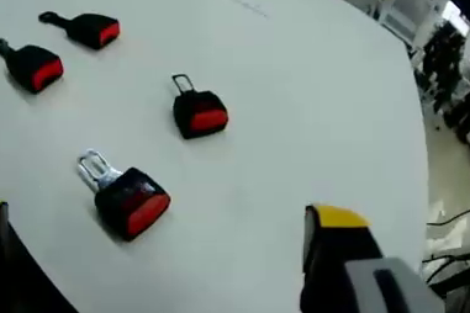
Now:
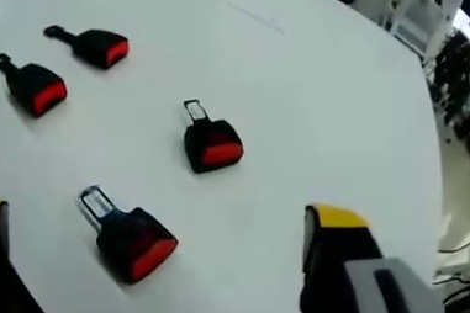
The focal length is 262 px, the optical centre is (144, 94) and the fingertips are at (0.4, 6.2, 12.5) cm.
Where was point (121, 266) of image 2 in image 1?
[118, 224]
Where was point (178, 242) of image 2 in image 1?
[170, 199]
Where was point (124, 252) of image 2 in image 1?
[120, 208]
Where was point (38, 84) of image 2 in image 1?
[36, 63]
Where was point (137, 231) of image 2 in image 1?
[132, 188]
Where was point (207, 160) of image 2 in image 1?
[195, 127]
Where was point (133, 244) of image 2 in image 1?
[129, 201]
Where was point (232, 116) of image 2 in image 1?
[218, 90]
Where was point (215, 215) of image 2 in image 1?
[204, 177]
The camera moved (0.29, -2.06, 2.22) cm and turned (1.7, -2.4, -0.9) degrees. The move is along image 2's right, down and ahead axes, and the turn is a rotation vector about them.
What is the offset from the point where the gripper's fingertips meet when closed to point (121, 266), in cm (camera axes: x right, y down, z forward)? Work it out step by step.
Same point in image 1: (118, 224)
Lens distortion: too large to triangulate
Depth by eye ≈ 16.2 cm
Right of the camera ≈ -1.7 cm
Down from the camera ≈ 12.7 cm
From the fingertips = (right, down, depth) - fingertips = (-1.7, 12.7, 16.2) - (0.4, 6.2, 12.5) = (-2.1, 6.5, 3.7) cm
Would the fingertips close on that exact spot? no
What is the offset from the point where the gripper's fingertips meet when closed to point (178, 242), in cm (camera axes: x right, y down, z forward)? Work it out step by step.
Same point in image 1: (170, 199)
Lens distortion: too large to triangulate
Depth by eye ≈ 18.3 cm
Right of the camera ≈ 2.7 cm
Down from the camera ≈ 11.7 cm
From the fingertips = (right, down, depth) - fingertips = (2.7, 11.7, 18.3) - (0.4, 6.2, 12.5) = (2.3, 5.5, 5.8) cm
Would the fingertips close on that exact spot? no
